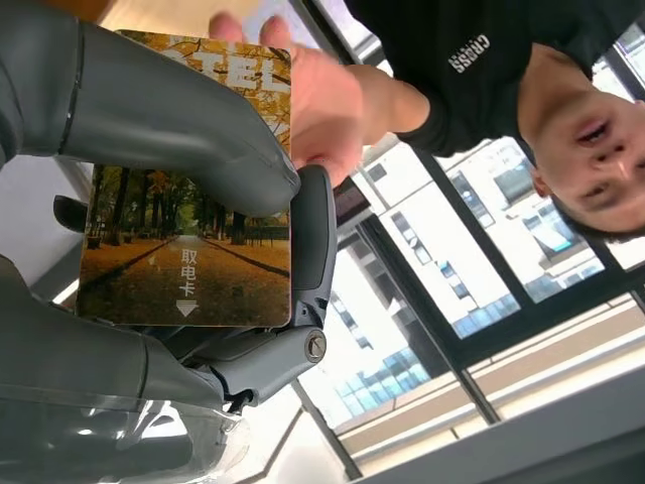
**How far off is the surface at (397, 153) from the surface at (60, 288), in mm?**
2830 millimetres

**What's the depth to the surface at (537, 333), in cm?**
329 centimetres

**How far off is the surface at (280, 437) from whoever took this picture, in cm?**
339 centimetres

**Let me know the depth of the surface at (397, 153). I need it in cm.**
360 centimetres

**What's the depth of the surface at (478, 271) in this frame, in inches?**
135 inches

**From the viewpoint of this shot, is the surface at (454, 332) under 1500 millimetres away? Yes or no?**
no

